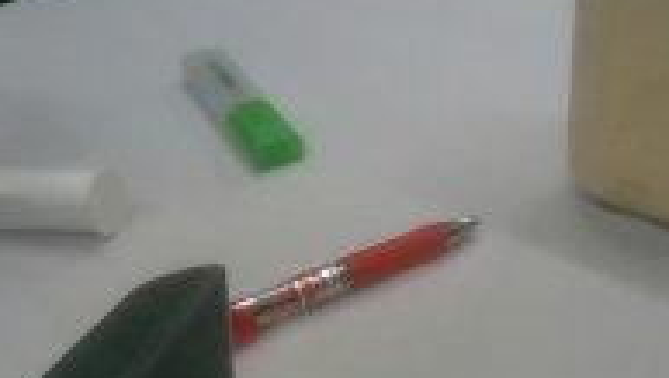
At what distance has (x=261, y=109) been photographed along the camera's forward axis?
14.06 inches

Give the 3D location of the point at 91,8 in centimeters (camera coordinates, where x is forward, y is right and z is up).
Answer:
(53.5, -15.9, 11.8)

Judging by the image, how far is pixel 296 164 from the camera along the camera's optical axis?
33.8 centimetres

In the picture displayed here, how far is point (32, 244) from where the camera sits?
31.0 cm

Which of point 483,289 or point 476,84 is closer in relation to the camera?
point 483,289

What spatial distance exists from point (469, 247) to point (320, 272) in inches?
2.27

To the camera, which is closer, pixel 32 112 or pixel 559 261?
pixel 559 261

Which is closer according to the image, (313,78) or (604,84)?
(604,84)

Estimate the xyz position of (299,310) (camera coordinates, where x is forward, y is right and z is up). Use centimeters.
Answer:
(25.3, -1.1, -4.1)

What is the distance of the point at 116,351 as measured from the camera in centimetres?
7.8

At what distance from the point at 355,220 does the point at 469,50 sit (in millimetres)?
166

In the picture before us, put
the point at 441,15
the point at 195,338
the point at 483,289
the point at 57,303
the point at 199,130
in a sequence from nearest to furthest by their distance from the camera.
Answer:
the point at 195,338 → the point at 483,289 → the point at 57,303 → the point at 199,130 → the point at 441,15

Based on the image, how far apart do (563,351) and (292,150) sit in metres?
0.158

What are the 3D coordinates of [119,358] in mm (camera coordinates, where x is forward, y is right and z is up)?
(77, -21, -17)

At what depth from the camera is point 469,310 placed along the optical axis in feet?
0.809

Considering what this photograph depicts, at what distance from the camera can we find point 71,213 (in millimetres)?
301

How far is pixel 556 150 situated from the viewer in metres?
0.324

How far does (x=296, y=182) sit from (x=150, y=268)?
73 mm

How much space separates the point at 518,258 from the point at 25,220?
191 millimetres

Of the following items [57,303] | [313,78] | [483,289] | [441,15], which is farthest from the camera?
[441,15]

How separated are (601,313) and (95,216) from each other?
0.626ft

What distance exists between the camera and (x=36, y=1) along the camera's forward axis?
55.7cm

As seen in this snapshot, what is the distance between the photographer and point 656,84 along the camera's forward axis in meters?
0.243
